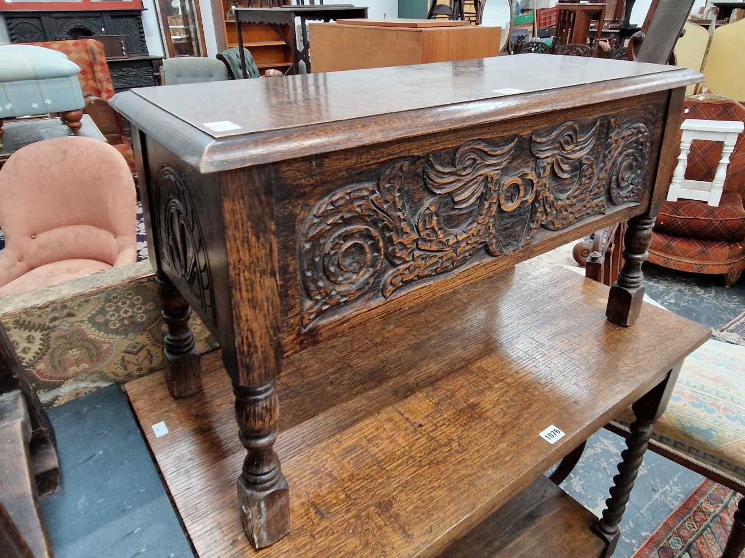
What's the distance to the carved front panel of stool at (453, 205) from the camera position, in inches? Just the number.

38.4

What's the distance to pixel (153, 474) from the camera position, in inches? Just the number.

42.1

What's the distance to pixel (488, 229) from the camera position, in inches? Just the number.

41.0

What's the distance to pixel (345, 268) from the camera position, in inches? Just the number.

35.2

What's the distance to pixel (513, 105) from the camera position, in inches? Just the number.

36.8

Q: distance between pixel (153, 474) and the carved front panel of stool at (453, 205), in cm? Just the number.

60.6

